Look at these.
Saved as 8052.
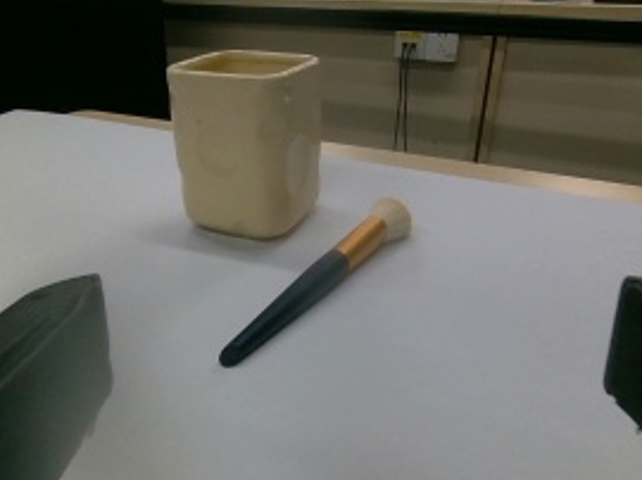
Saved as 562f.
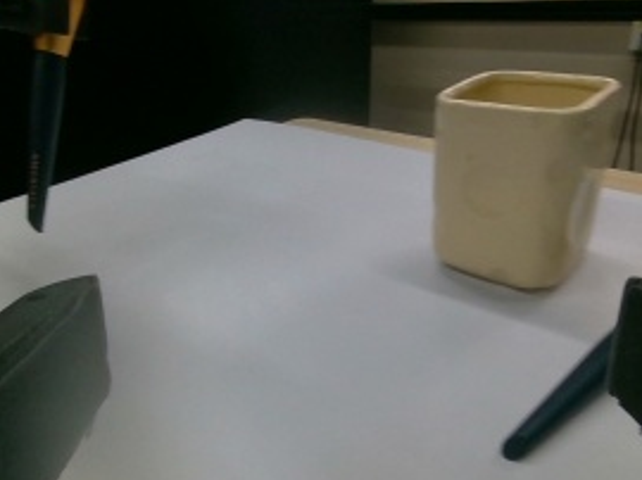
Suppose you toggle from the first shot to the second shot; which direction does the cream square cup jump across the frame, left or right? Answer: Right
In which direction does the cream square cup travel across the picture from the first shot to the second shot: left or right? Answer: Right
